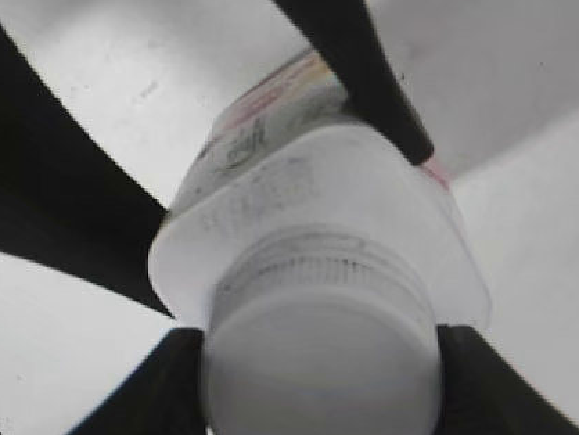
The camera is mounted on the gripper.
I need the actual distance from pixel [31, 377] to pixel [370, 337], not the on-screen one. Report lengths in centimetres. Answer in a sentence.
My estimate is 19.6 centimetres.
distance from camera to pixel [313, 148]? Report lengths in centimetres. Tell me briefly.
Roughly 11.9 centimetres from the viewpoint.
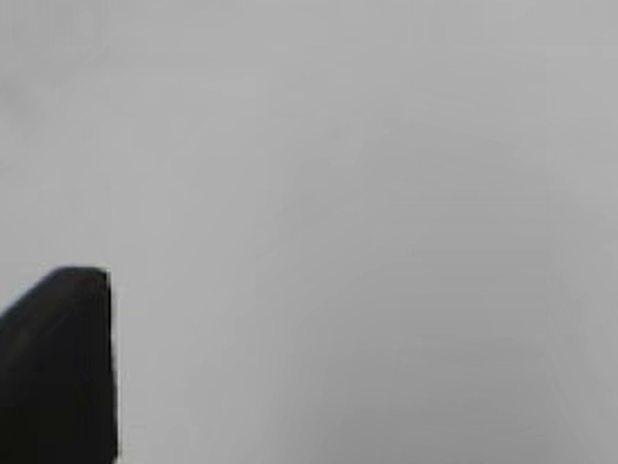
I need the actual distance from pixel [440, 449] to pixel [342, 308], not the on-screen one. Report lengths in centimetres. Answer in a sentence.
My estimate is 5.7 centimetres.
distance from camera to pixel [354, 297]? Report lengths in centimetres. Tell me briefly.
Roughly 38.1 centimetres from the viewpoint.
